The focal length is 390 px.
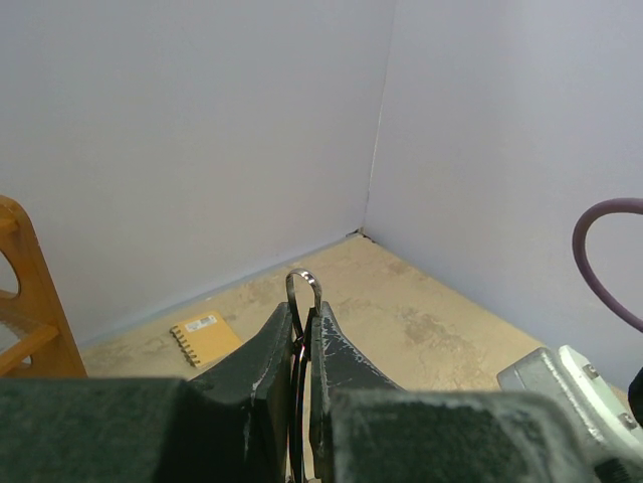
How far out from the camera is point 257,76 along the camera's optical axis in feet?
2.103

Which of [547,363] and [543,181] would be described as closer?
[547,363]

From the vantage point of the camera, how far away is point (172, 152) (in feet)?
1.976

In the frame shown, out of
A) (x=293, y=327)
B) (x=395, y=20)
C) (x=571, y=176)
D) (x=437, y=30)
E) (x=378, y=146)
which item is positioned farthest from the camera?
(x=378, y=146)

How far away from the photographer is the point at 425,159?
2.698ft

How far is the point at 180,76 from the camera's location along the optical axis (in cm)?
56.0

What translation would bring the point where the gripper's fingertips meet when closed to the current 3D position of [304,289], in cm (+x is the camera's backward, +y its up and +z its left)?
(-62.4, -6.2, 3.5)

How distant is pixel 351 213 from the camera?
0.965 meters

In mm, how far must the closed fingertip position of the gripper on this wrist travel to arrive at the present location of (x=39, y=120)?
507

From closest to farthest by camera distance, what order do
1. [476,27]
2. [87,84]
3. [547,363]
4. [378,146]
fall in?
1. [547,363]
2. [87,84]
3. [476,27]
4. [378,146]

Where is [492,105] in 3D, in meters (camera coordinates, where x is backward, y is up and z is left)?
(-0.681, 0.245, -0.292)

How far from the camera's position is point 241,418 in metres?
0.045

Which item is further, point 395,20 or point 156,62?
point 395,20

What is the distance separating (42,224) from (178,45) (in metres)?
0.308

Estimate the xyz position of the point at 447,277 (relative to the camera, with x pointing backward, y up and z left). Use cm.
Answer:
(-86.2, -7.1, -26.7)

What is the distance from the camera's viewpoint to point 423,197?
0.853 m

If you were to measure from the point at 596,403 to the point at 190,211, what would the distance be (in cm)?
63.7

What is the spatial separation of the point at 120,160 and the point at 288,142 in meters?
0.301

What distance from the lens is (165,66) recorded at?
54.1cm

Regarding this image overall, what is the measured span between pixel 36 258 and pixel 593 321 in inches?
31.34

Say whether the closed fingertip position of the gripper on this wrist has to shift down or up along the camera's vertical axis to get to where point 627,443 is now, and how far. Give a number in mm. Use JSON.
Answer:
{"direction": "down", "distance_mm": 37}

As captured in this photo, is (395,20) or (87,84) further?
(395,20)

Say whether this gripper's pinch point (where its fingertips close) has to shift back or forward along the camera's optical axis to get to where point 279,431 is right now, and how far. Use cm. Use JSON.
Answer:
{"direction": "back", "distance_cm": 7.1}

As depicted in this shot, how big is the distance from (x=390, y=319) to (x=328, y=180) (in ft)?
1.089

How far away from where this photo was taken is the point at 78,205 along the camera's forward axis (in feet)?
1.790

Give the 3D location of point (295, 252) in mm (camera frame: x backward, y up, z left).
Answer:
(-879, -16, 69)

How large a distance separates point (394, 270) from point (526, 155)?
0.343 metres
